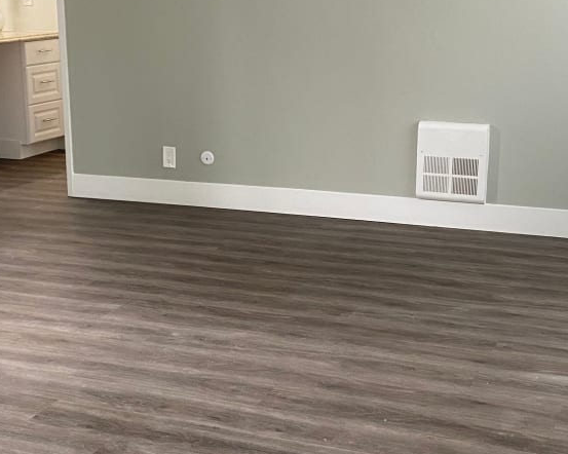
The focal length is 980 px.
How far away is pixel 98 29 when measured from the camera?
19.4 ft

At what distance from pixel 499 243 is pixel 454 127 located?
2.19 feet

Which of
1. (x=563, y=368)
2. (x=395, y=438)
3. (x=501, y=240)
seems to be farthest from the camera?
(x=501, y=240)

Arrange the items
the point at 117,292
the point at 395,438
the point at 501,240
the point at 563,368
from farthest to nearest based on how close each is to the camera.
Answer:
the point at 501,240 > the point at 117,292 > the point at 563,368 > the point at 395,438

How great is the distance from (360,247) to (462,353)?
148cm

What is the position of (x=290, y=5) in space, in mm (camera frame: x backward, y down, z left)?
(-5460, -1243, -35)

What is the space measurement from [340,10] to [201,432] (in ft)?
9.96

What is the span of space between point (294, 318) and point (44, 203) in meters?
2.57

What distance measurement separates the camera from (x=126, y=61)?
590cm

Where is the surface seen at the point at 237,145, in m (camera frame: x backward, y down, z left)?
(-5.77, -0.48, 0.27)

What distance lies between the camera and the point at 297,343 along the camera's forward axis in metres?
3.75

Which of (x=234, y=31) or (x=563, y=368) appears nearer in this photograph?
(x=563, y=368)

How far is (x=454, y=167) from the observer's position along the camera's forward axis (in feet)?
17.4

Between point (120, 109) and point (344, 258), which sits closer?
point (344, 258)

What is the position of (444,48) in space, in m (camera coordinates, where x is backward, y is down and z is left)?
(-5.22, -0.95, -0.86)

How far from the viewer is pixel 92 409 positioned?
10.4ft

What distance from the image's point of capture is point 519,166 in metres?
5.22

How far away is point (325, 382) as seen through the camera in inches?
133

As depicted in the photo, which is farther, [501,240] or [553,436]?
[501,240]

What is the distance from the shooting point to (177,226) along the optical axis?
5.49 metres

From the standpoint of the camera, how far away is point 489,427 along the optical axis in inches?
120

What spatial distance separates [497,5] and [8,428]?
3346 mm

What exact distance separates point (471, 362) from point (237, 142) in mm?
2593
